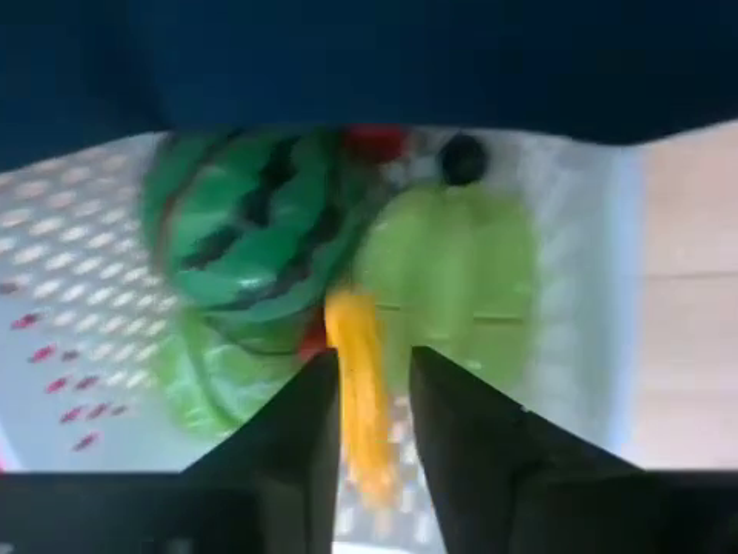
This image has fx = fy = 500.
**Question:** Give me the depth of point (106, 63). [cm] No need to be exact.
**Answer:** I'd estimate 9 cm.

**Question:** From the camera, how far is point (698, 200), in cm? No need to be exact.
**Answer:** It's roughly 15 cm from the lens.

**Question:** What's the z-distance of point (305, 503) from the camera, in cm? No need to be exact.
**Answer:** About 5 cm from the camera.

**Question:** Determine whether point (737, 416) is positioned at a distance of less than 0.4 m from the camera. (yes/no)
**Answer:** yes

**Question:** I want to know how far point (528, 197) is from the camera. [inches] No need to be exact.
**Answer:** Depth: 6 in.

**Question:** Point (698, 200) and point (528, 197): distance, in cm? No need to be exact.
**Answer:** Straight line: 5 cm.

